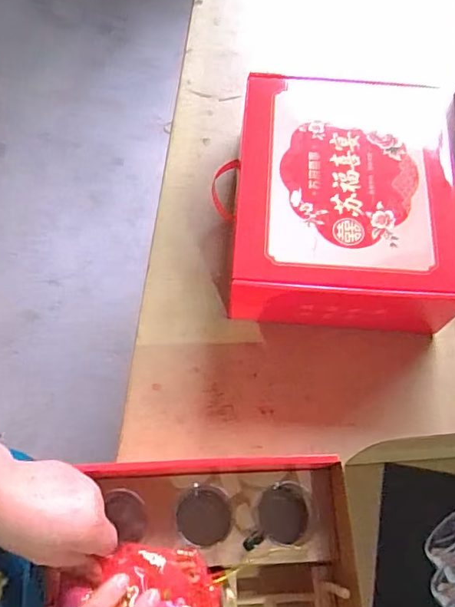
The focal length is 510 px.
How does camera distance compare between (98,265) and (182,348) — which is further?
(98,265)

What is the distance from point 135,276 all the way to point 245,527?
41.52 inches

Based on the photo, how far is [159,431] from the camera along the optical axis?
62.6 cm

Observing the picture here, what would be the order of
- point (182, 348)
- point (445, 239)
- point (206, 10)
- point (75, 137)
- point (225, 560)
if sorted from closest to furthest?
point (225, 560) → point (445, 239) → point (182, 348) → point (206, 10) → point (75, 137)

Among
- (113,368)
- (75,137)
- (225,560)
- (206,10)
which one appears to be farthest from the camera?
(75,137)

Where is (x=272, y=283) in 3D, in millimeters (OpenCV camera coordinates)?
(52, -23, 586)

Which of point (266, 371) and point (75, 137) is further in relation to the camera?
point (75, 137)

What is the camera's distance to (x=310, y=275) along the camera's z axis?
0.59m

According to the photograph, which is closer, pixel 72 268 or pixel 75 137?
pixel 72 268

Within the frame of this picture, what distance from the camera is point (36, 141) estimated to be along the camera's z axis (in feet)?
5.49

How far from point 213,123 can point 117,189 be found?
2.766 ft

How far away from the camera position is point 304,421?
2.070 ft

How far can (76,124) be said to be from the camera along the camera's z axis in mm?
1648

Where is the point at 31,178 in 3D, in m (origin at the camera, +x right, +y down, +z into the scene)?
(-0.634, -0.406, 1.638)

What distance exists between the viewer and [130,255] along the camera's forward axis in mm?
1526

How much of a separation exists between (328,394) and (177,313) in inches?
8.83

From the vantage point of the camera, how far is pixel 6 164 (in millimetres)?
1684

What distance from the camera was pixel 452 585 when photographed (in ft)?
1.46

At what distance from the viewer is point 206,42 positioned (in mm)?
882

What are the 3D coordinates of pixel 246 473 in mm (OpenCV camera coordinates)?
(21, 184, 550)

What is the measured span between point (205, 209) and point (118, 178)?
965mm

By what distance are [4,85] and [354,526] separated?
5.984ft

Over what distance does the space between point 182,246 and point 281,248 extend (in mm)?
176
